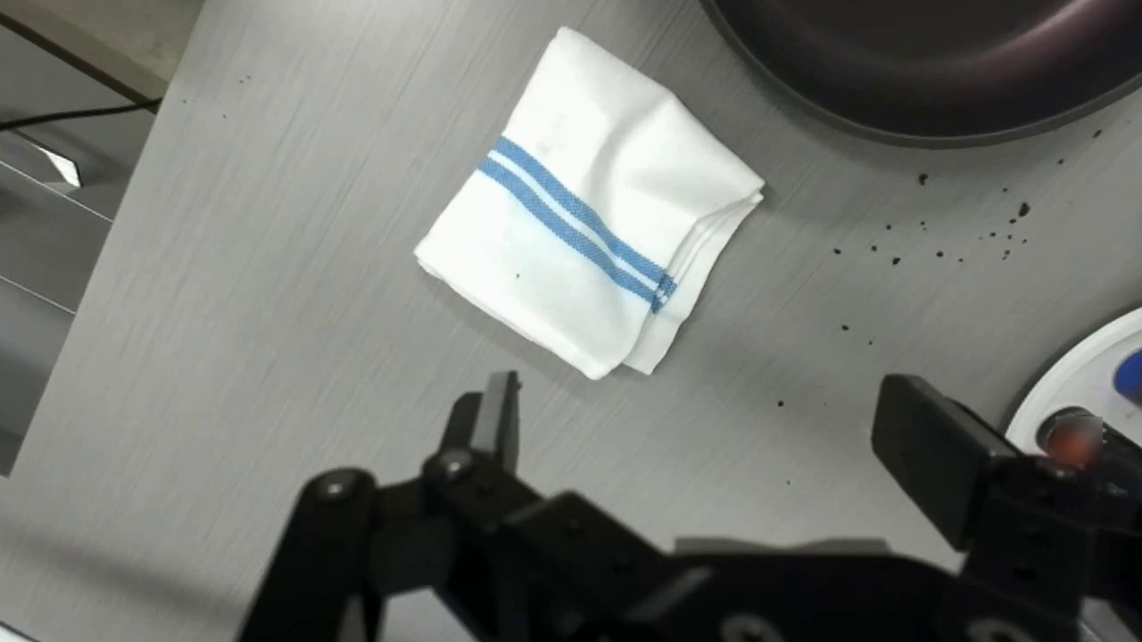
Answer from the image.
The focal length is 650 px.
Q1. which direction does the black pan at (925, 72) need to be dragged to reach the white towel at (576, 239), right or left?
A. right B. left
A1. B

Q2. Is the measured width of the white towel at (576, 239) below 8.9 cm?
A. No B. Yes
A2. A

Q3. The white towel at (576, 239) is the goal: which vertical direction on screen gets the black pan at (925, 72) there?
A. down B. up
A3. A

